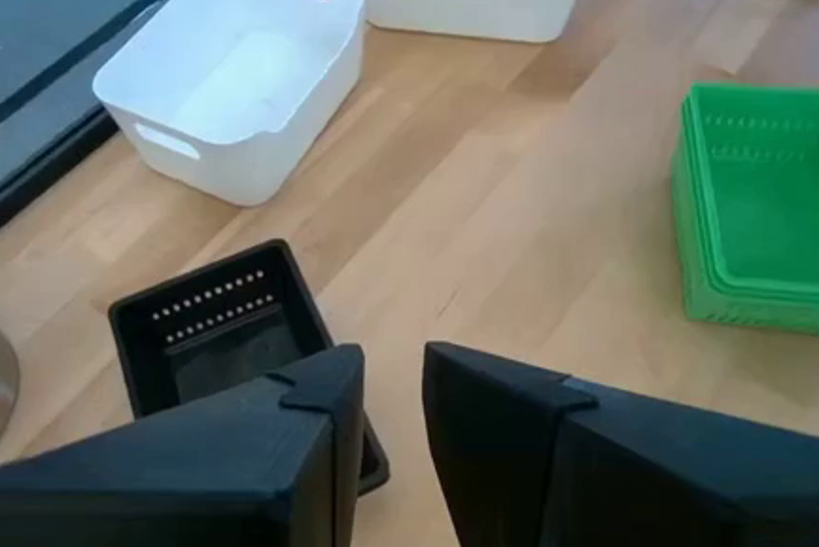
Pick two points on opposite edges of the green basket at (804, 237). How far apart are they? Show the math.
Physical span ≈ 15.8 cm
Opposite edges: (802, 89), (802, 330)
Span in pixels = 330 - 89 = 241 px
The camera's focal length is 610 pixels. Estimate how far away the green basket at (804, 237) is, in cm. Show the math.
Distance = focal length * physical span / span in pixels = 610 * 15.8 / 241 = 40.0 cm
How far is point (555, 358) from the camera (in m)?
0.39
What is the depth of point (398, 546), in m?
0.35
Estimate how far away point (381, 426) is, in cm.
38.2
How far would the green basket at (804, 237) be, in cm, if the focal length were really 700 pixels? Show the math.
Distance = focal length * physical span / span in pixels = 700 * 15.8 / 241 = 45.9 cm
